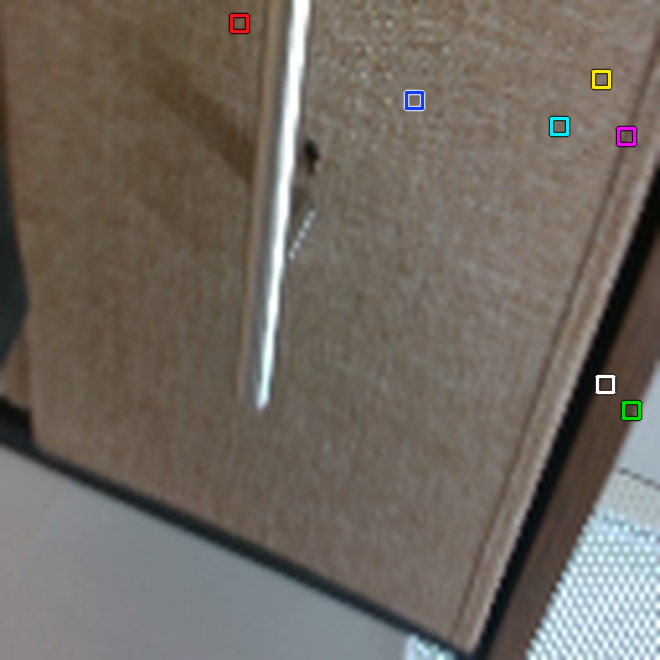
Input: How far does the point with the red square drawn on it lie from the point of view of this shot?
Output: Somewhere near 195 millimetres.
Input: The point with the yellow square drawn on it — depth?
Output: Maybe 176 millimetres.
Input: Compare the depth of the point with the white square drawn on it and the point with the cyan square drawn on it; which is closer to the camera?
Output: The point with the cyan square drawn on it is in front.
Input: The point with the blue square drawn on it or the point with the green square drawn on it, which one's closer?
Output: Pretty sure it's the point with the blue square drawn on it.
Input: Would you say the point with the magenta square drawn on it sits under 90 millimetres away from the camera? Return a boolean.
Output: False
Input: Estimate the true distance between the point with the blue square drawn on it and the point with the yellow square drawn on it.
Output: Roughly 51 millimetres.
